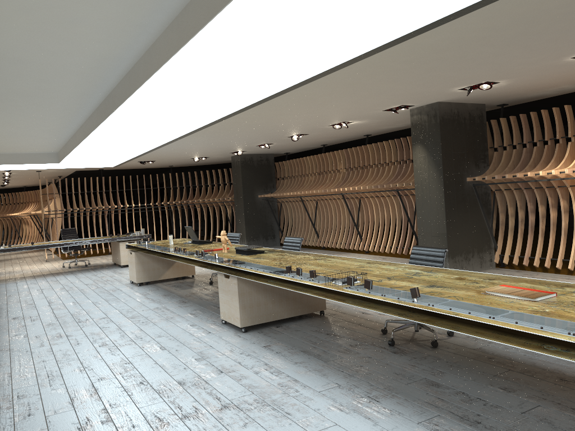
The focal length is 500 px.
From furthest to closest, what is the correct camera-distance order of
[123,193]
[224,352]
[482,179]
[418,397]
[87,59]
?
[123,193]
[482,179]
[224,352]
[87,59]
[418,397]

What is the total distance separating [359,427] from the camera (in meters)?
3.06

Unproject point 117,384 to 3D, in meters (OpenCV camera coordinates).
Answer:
(-1.40, 1.46, 4.11)

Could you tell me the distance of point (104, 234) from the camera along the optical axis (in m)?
29.2

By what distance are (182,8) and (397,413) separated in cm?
304

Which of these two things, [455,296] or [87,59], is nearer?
[455,296]

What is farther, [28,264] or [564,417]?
[28,264]

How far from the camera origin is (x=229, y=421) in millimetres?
3275

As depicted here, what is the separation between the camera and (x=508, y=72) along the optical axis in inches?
239

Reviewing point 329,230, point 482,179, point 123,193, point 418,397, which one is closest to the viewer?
point 418,397

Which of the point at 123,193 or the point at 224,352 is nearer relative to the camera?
the point at 224,352

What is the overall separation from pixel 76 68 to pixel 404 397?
3.96 meters

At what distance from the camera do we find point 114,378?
4.25m

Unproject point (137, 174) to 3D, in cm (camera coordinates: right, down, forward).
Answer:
(-657, -143, 2178)

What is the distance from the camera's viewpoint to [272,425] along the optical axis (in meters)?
3.17

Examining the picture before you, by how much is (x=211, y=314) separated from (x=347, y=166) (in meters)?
6.62

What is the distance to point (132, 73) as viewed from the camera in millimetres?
4690

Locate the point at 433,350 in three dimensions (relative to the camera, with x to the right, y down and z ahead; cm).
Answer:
(129, 127, 440)

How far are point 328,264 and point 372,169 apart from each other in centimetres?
675

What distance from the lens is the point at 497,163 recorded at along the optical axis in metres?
8.48

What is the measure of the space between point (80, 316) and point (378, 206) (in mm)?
6720

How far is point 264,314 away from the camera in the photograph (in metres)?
5.56

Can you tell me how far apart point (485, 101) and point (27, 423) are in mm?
7639
